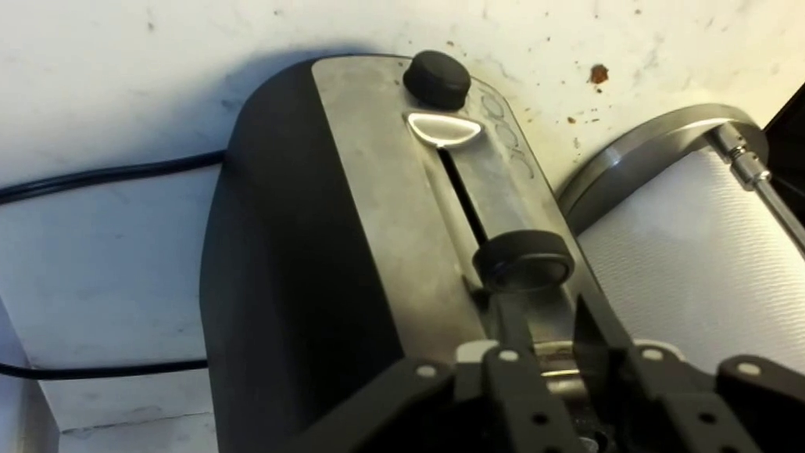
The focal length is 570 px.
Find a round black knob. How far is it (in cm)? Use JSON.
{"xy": [437, 77], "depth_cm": 23.4}
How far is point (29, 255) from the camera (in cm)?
30.7
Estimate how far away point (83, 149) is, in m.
0.266
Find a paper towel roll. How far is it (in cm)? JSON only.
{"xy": [708, 282], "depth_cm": 34.8}
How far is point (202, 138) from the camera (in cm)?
28.0
